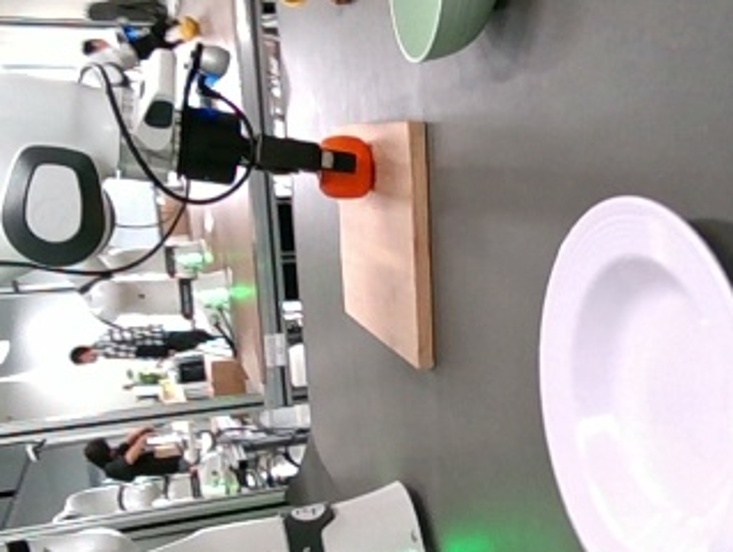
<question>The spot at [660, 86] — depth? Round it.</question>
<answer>approx. 46 cm</answer>
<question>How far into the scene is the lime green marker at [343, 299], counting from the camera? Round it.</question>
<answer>not found</answer>
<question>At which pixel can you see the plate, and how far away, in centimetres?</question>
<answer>[656, 410], 47 cm</answer>
